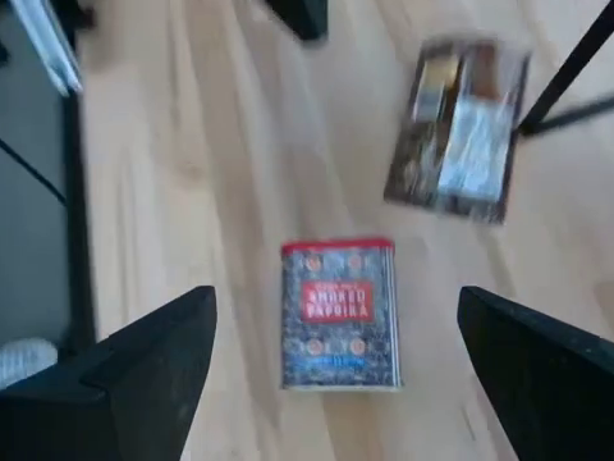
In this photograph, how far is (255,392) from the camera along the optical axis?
25.7 cm

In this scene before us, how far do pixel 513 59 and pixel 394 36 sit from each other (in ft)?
0.292

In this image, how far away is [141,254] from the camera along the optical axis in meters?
0.293

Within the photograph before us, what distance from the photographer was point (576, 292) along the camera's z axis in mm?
255

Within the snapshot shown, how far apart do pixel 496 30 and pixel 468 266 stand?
0.186 meters

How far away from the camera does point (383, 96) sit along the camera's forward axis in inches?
12.16

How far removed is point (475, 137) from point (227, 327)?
0.210m

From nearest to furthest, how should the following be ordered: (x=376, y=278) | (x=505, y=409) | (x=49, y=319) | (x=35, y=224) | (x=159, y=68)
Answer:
(x=505, y=409) < (x=376, y=278) < (x=49, y=319) < (x=35, y=224) < (x=159, y=68)

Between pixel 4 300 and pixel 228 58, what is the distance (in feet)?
0.817

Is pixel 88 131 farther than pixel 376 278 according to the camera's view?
Yes

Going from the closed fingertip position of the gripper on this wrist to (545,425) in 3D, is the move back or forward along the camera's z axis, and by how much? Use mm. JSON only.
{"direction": "back", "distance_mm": 35}

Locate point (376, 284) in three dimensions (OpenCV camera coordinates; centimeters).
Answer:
(3.7, 2.9, 22.3)

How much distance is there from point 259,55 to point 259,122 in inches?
2.41

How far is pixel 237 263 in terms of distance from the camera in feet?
0.930

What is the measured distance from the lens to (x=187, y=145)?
0.315 metres

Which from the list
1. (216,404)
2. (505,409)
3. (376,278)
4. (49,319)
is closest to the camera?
(505,409)

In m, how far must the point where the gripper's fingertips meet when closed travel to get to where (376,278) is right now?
0.118

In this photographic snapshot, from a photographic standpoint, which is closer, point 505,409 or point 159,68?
point 505,409

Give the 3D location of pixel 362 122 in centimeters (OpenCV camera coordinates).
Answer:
(4.1, -7.9, 30.5)

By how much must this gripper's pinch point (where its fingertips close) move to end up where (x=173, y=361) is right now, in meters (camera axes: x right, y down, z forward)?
(-0.034, 0.006, -0.032)

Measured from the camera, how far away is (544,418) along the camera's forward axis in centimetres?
7.5

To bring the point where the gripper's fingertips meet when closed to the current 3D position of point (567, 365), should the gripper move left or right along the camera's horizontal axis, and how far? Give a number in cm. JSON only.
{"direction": "right", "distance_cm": 3.5}

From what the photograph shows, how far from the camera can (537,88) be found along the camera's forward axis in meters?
0.298

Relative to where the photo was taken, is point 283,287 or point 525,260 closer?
point 283,287

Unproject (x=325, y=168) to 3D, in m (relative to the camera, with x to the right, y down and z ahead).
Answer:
(0.013, -0.044, 0.297)

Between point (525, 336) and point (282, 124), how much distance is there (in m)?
0.260

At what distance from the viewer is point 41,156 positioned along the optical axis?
1.069ft
